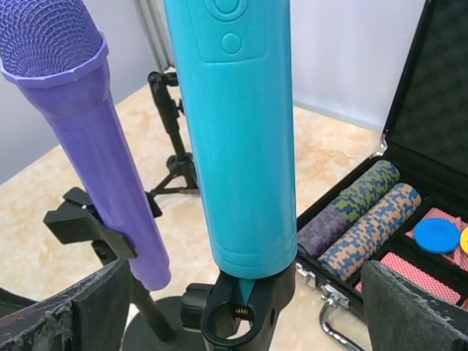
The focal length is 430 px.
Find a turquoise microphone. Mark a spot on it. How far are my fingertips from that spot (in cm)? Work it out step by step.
Where the fingertips would meet: at (246, 271), depth ≈ 14.9 cm
Turquoise microphone: at (227, 9), depth ≈ 10.0 cm
Forward = object depth - fingertip depth = 10.0 - 14.9 = -4.9 cm
Right of the fingertips ≈ -0.3 cm
Down from the fingertips ≈ -6.8 cm
Distance = √(forward² + right² + down²) = √((-4.9)² + (-0.3)² + (-6.8)²) = 8.4 cm
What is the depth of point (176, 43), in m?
0.111
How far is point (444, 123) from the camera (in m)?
0.525
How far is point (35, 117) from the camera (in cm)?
77.6
